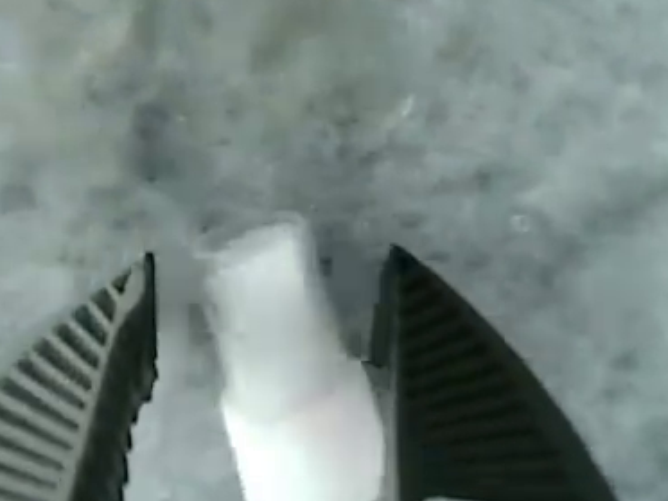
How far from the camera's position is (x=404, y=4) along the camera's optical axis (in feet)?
0.373

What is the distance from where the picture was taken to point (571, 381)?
13.5cm

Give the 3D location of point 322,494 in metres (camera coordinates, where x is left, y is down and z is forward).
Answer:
(0.002, 0.036, 0.123)

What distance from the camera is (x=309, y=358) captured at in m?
0.120

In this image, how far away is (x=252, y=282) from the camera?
0.115m

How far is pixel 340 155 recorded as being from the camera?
0.394 ft

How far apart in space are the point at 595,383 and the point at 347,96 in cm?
6.1

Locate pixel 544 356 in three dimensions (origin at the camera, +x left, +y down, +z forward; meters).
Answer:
(-0.033, 0.016, 0.133)

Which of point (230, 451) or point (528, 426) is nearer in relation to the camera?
point (528, 426)

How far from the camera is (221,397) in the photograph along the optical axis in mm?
129

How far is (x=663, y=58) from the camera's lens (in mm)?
119

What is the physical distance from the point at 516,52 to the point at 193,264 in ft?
0.187

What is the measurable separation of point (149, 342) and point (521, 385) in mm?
52

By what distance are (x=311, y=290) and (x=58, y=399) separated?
4.0cm

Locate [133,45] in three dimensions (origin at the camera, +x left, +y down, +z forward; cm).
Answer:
(2.9, -2.9, 11.3)

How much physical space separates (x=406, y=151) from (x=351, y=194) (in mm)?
10

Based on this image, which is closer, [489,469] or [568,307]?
[489,469]

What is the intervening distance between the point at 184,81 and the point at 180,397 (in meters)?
0.051

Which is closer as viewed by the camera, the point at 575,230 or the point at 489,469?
the point at 489,469

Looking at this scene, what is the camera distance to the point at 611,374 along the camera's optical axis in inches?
5.30

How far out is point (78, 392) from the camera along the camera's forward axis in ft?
0.320
